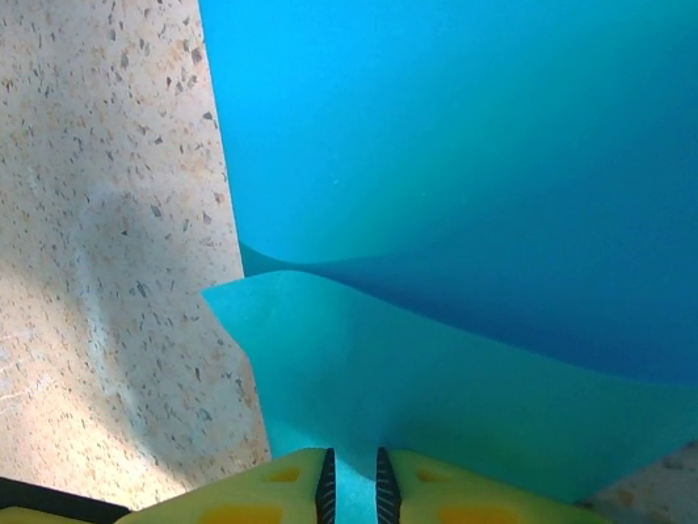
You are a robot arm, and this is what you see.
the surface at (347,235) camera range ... 3.4 in
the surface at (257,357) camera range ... 4.3 in
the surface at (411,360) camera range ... 3.3 in
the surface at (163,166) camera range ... 4.7 in
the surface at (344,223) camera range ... 3.4 in
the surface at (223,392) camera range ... 4.9 in
